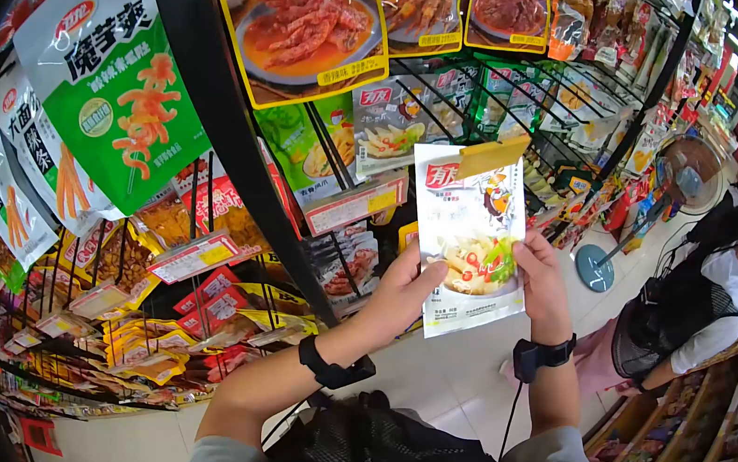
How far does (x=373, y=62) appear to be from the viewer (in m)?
0.289

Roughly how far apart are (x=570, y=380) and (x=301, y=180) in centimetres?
58.8

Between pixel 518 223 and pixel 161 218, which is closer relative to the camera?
pixel 518 223

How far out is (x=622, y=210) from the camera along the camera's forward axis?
1.724 m

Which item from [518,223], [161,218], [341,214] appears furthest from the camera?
[161,218]

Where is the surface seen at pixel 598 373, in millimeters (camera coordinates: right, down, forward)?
(1032, 665, 880)

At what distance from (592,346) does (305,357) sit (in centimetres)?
128.4

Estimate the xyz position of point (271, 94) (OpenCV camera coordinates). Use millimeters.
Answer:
(-112, -153, 286)

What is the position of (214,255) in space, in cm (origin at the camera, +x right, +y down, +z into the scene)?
(-14.2, 2.2, 23.7)

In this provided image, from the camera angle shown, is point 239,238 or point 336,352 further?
point 239,238

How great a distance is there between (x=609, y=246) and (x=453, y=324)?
2.382 meters

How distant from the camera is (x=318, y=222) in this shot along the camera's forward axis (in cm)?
26.3

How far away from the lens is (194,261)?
0.760 feet

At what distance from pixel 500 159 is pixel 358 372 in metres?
0.317

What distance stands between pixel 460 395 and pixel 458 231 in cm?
140.0

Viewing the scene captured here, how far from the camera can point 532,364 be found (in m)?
0.333

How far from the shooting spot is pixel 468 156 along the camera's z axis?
271mm

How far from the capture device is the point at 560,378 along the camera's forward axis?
316 mm

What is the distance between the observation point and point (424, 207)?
0.316 metres

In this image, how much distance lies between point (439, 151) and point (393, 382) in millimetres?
1365

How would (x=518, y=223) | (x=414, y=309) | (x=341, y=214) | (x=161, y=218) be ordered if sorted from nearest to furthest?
(x=341, y=214), (x=414, y=309), (x=518, y=223), (x=161, y=218)

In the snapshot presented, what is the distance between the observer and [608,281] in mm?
1725

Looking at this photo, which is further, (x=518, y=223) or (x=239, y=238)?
(x=239, y=238)
